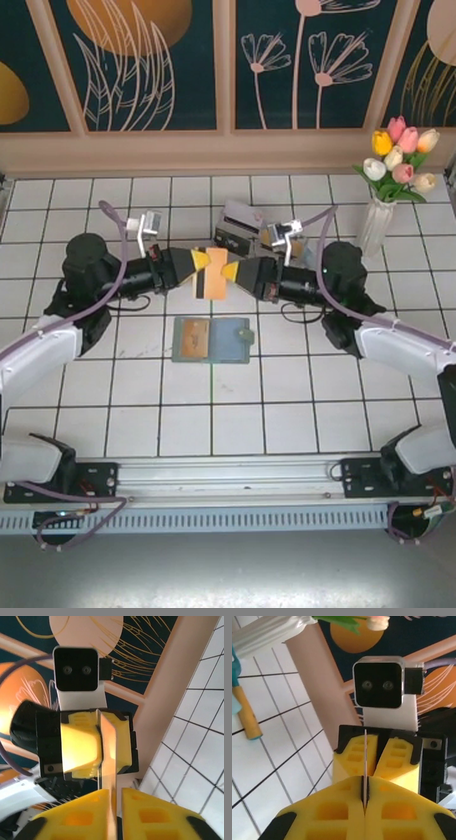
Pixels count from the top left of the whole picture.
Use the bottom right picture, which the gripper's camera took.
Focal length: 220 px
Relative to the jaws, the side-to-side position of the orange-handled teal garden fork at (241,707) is 21.4 centimetres to the left.
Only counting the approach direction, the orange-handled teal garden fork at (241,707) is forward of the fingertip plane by 27.3 centimetres.
